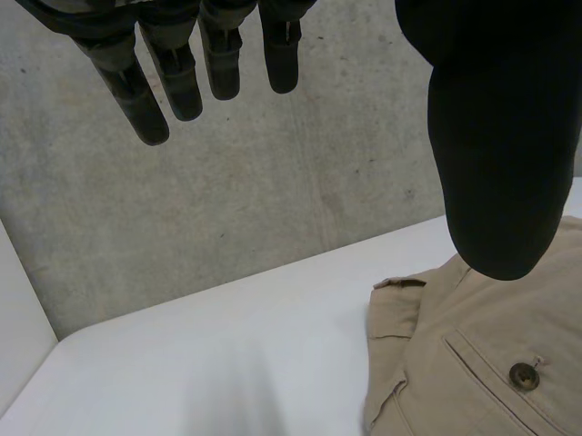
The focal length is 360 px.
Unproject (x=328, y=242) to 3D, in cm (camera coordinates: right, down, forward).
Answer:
(8.0, 4.8, 78.0)

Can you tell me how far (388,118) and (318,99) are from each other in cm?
15.9

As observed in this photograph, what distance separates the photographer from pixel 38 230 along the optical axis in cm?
64.4

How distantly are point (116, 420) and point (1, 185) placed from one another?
46.6 centimetres

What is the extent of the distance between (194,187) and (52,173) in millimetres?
246

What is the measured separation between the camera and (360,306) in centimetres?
53.7

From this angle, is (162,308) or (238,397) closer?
(238,397)

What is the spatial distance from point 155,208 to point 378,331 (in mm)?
467

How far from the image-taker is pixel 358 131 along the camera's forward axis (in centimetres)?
74.2

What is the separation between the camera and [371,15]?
27.47 inches

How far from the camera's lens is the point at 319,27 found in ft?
2.23

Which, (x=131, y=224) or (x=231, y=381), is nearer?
(x=231, y=381)

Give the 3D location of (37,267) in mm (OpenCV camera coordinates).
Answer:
(-472, 87, 657)

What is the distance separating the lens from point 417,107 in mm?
761

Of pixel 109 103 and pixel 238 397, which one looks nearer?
pixel 238 397

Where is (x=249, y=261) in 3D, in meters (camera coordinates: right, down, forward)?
(-0.088, 0.084, 0.748)

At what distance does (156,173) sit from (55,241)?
8.84 inches

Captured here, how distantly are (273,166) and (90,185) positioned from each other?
34.1 centimetres

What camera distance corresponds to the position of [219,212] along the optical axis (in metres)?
0.71

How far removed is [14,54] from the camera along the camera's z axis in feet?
1.91

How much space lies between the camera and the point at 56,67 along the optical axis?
1.963 feet
